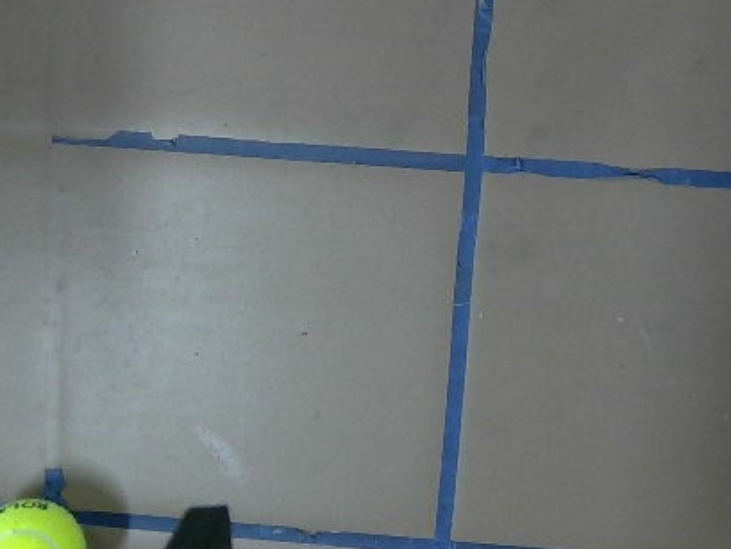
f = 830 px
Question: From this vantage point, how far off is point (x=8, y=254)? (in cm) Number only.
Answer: 51.6

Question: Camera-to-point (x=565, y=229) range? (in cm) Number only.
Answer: 47.8

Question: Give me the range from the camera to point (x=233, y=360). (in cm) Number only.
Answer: 51.4

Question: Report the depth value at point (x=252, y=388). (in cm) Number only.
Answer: 51.7

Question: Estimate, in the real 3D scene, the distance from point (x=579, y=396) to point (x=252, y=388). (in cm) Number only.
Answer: 19.9

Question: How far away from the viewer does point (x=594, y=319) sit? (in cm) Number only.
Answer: 48.7

